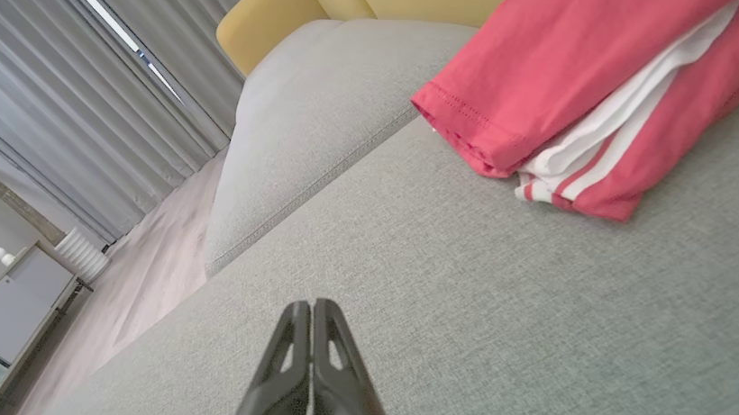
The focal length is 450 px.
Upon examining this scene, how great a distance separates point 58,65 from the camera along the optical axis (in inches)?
126.58

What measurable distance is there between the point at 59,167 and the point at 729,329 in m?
4.257

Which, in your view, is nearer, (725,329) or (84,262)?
(725,329)

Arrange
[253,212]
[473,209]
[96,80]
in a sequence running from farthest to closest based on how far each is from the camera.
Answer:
[96,80] → [253,212] → [473,209]

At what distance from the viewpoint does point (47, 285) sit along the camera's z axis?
2.450 metres

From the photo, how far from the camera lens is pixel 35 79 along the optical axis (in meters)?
3.208

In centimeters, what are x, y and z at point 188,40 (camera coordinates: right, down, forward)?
(-134.0, -123.5, 335.0)

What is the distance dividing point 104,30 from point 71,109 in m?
0.661

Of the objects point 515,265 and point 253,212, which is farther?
point 253,212

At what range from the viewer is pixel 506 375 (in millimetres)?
173

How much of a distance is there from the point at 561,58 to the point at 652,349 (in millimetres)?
159

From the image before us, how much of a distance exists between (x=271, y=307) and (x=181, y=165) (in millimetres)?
3677

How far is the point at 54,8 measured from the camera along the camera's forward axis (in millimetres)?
3093

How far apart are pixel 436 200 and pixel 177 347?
0.244 m

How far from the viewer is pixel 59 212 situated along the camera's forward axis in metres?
3.434

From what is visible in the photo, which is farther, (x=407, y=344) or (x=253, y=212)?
(x=253, y=212)

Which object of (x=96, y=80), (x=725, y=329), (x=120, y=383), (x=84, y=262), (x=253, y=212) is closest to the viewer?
(x=725, y=329)

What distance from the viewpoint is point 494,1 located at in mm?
662

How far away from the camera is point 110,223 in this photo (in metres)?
3.667

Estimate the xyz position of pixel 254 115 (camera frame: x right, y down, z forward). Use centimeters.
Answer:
(-29.3, -23.3, 115.0)

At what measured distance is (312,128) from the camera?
2.300 ft

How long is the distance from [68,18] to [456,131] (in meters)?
3.839

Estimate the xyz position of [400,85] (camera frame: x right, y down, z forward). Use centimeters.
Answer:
(3.9, -16.0, 63.8)
